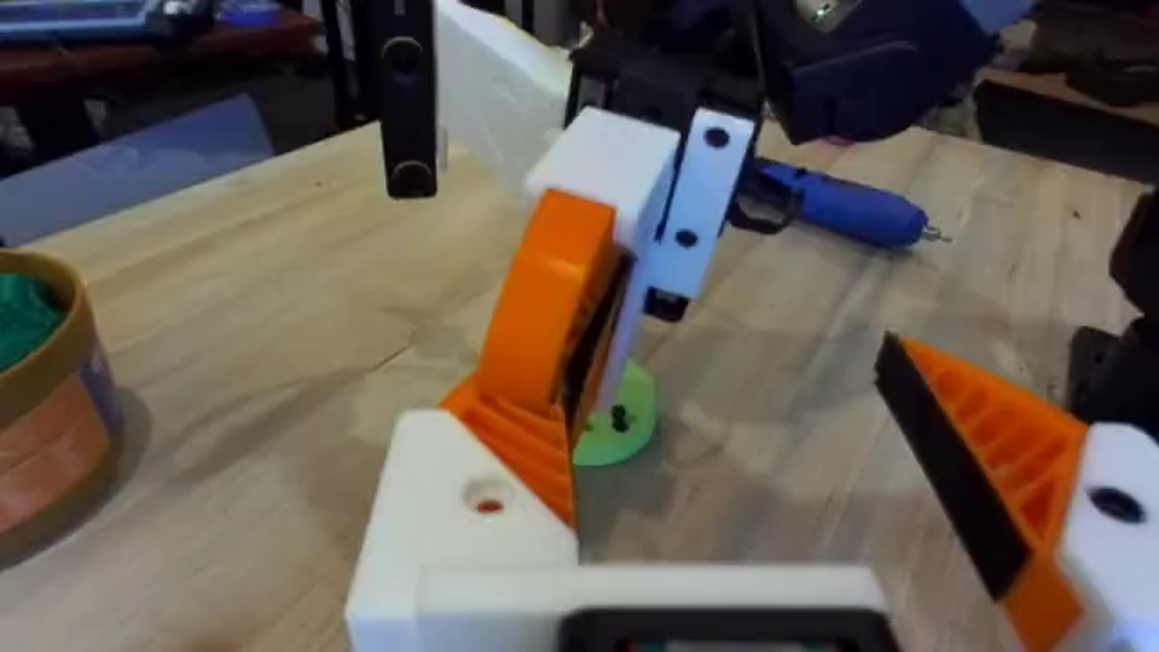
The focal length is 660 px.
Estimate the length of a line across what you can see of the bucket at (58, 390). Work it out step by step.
Real size ≈ 13.1 cm
Edges: (61, 263), (61, 533)
Size in pixels = 533 − 263 = 270 px
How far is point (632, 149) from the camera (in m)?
0.187
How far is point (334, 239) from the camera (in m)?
0.552
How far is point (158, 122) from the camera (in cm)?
145.3
